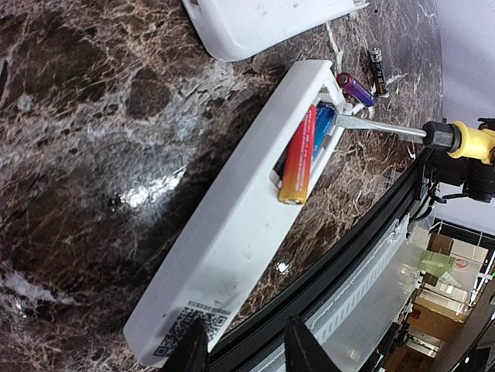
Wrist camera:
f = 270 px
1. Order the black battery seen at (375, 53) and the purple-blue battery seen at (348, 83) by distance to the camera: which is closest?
purple-blue battery
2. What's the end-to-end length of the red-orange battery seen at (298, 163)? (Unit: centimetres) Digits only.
3
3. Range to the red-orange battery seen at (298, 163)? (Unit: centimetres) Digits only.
10
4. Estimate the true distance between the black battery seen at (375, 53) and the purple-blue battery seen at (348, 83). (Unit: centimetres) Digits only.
6
